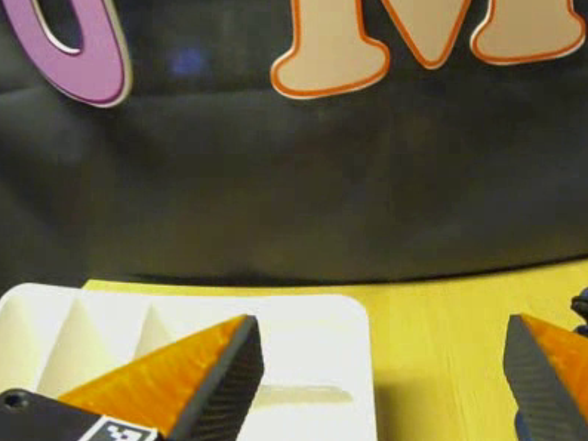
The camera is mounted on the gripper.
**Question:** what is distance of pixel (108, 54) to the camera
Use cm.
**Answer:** In camera coordinates, pixel (108, 54) has a depth of 43 centimetres.

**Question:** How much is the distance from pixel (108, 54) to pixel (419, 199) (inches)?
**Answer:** A string stretched from pixel (108, 54) to pixel (419, 199) would measure 15 inches.

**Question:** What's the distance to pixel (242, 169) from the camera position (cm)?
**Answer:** In camera coordinates, pixel (242, 169) has a depth of 51 centimetres.

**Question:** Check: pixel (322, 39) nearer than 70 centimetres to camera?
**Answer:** yes

